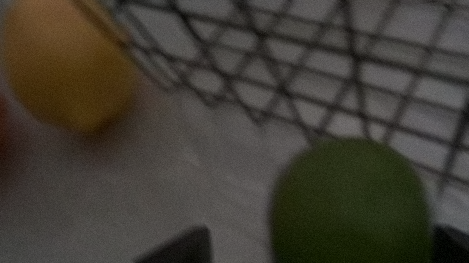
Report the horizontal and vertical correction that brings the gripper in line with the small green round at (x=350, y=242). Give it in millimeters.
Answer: You'd go 6mm to the right and 5mm up.
